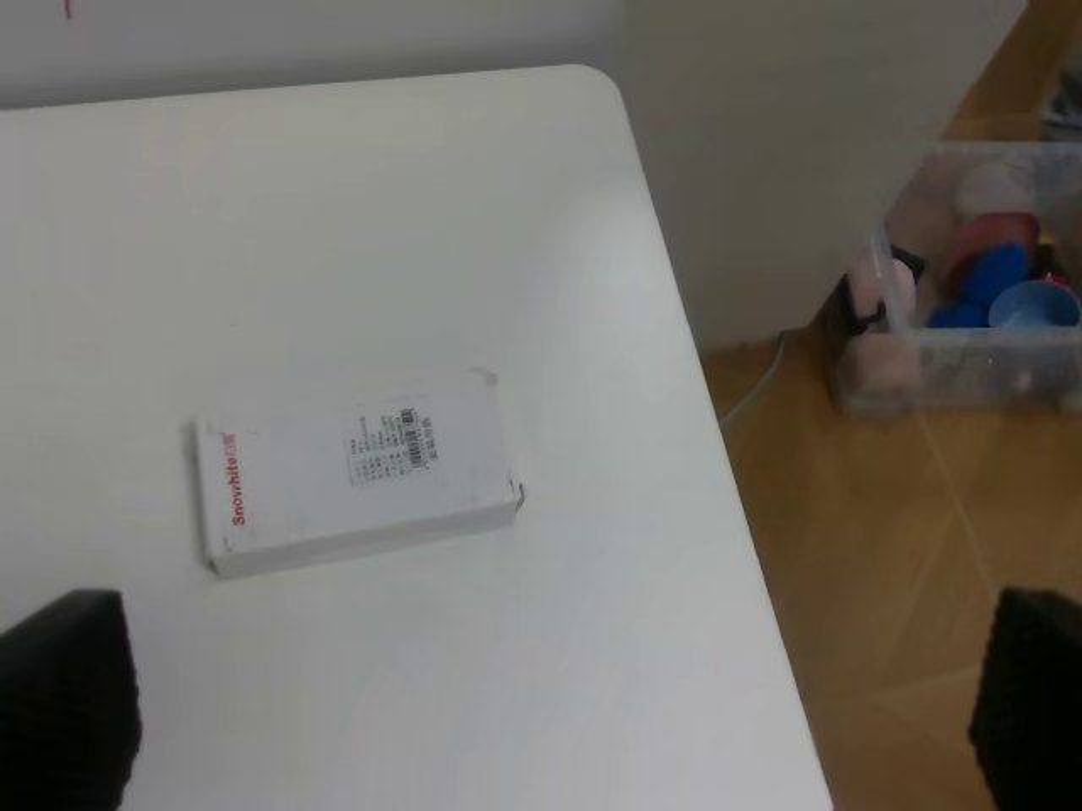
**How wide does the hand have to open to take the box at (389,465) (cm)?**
~8.2 centimeters

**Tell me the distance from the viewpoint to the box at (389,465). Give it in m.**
~0.514 meters

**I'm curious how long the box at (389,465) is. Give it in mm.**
~151 millimeters

